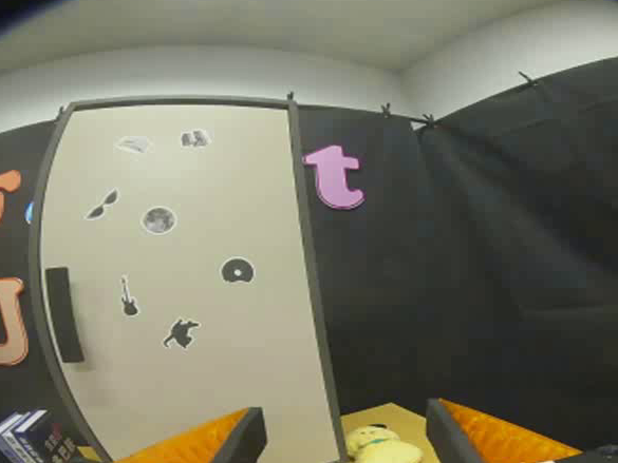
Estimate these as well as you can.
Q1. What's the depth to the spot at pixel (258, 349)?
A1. 0.422 metres.

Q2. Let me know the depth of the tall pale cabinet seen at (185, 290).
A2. 0.408 metres.

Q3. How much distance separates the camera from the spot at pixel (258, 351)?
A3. 0.422 metres.

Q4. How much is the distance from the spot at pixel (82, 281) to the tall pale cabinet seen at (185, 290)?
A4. 0.138 metres.

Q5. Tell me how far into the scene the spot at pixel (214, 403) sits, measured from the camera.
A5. 0.386 metres.

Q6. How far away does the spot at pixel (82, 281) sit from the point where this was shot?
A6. 0.364 metres.

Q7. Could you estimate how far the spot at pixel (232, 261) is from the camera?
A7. 0.437 metres.

